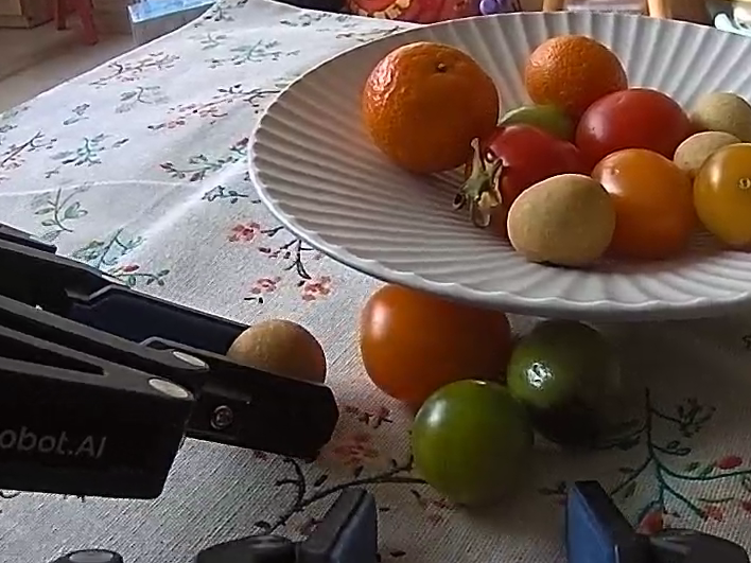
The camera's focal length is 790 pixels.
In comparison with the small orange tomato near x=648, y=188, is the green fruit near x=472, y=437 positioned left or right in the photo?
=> Left.
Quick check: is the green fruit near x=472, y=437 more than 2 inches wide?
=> No.
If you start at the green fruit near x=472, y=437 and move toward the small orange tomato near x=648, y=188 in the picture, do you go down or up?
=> Up.
